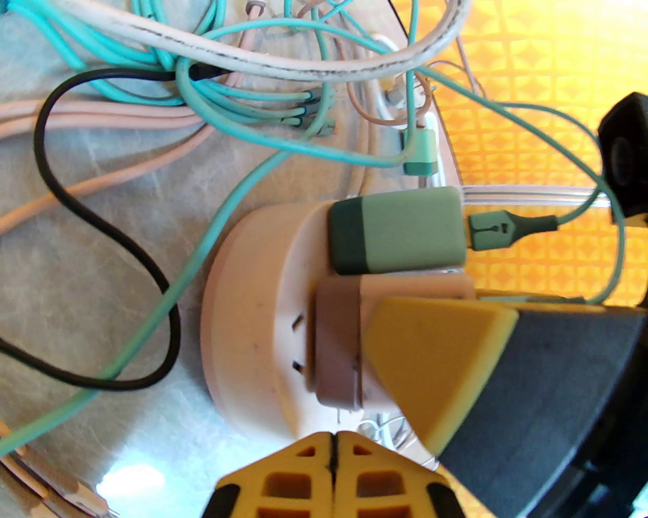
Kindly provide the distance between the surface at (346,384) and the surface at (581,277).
around 77.8 centimetres
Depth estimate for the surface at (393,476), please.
around 6.6 centimetres
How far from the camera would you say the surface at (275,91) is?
around 13.7 centimetres
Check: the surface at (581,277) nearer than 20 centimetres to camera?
no
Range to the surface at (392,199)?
around 10.5 centimetres
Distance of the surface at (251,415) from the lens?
around 9.5 centimetres
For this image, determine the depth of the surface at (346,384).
around 9.6 centimetres
